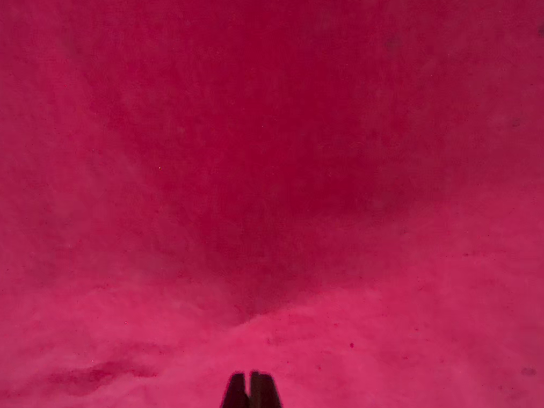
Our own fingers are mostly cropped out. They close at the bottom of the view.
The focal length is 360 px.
Query: Does the crimson cloth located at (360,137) lie left or right of the jaws?
Result: right
Query: Up or down in my own frame, to aim at the crimson cloth?
Result: up
Query: What is the forward (approach-axis) distance from the jaw tips to the crimson cloth? Give it in cm.
Result: 2.4
